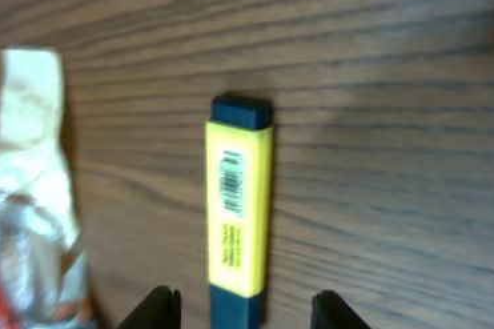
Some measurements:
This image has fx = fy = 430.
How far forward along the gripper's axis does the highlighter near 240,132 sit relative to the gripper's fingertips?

roughly 72 mm

